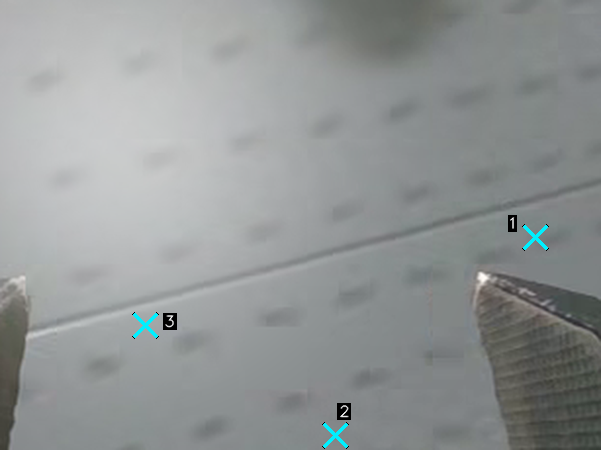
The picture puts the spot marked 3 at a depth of 22 cm.
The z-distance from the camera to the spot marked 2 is 24 cm.
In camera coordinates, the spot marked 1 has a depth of 28 cm.
